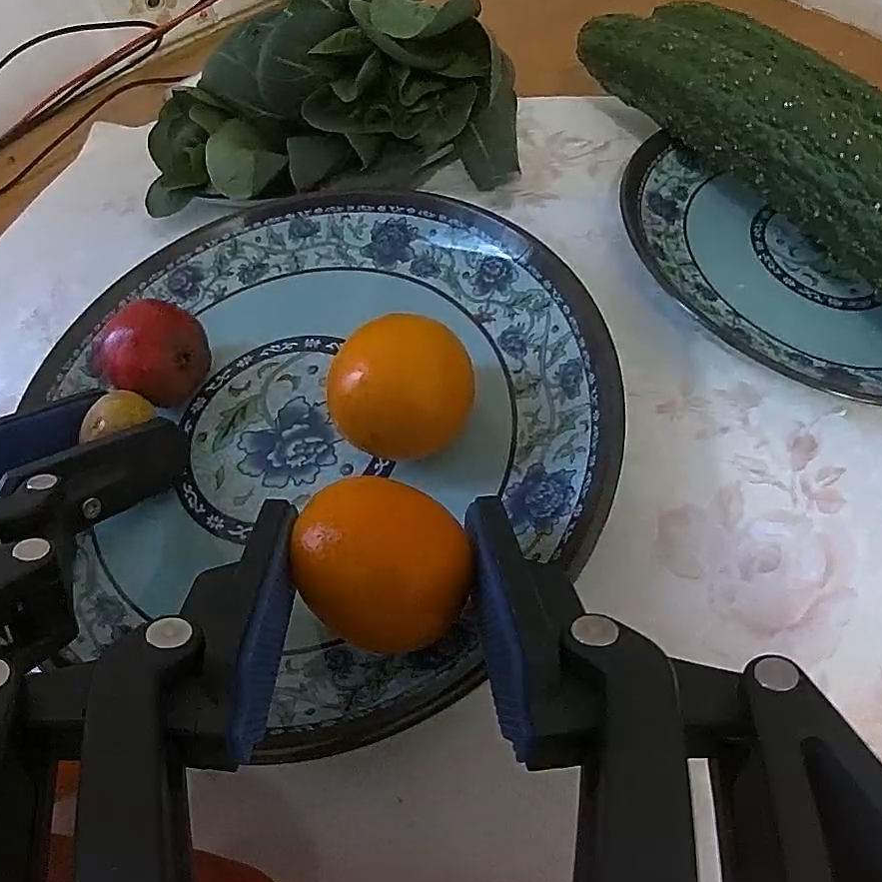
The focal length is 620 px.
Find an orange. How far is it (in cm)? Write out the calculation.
Pixel: (401, 384)
Edge pixels: (326, 387), (475, 387)
Span in pixels = 475 - 326 = 149 px
Real span ~ 3.4 cm
Distance from the camera = focal length * real span / span in pixels = 620 * 3.4 / 149 = 14.1 cm
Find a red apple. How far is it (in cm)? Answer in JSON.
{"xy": [149, 351], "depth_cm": 16.2}
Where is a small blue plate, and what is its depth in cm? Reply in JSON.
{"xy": [714, 246], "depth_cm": 17.7}
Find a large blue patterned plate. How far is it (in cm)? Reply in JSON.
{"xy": [543, 308], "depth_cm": 16.2}
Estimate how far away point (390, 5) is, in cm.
18.9
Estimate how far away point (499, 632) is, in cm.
8.6
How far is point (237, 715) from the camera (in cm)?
6.8
